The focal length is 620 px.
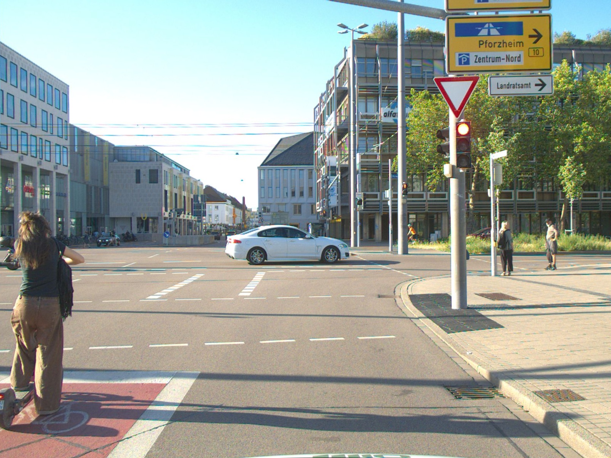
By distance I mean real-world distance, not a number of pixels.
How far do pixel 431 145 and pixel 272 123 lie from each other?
31.7 meters

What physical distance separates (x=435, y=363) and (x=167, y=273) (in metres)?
14.3

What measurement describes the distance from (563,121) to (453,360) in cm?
5597

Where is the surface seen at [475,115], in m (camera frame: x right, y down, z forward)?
(17.05, -10.85, 61.38)

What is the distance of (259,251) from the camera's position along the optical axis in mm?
23654

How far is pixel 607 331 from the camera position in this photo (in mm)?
8187

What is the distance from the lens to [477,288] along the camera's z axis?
565 inches

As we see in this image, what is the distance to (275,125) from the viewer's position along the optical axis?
3440cm

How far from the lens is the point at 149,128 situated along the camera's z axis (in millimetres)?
33759

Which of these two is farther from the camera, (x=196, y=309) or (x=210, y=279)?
(x=210, y=279)

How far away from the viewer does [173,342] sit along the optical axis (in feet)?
26.7

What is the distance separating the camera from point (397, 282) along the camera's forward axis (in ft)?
53.7

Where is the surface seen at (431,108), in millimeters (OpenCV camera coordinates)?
(11398, -10412, 55512)

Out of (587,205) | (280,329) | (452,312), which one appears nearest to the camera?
(280,329)

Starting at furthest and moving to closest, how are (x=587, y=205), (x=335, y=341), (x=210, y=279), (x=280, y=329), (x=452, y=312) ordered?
(x=587, y=205), (x=210, y=279), (x=452, y=312), (x=280, y=329), (x=335, y=341)

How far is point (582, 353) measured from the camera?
696 centimetres

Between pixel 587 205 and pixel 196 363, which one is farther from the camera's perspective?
pixel 587 205

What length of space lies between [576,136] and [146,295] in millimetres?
49839

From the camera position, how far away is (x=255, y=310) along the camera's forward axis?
10941 mm

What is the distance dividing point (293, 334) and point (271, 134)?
29.4 meters

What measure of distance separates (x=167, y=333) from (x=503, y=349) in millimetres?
4567

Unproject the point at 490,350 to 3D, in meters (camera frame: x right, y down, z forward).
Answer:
(2.28, 1.43, 7.52)

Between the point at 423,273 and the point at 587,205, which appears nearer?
the point at 423,273
